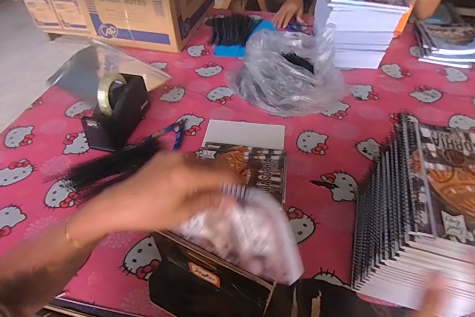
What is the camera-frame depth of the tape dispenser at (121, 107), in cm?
70.8
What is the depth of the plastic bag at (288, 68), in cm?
78.3
